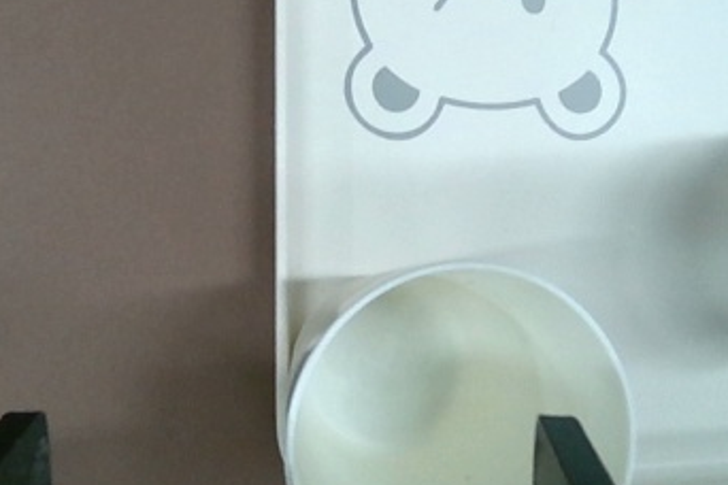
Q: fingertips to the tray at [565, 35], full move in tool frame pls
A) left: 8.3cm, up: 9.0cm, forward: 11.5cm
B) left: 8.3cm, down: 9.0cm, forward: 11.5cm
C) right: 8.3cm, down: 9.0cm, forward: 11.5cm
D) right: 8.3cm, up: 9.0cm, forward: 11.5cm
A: D
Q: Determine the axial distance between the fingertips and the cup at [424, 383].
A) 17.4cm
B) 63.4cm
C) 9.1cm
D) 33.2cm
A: C
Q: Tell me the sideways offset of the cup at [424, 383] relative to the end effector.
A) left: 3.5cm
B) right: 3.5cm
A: B
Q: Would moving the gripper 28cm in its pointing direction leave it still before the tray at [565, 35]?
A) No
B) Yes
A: A
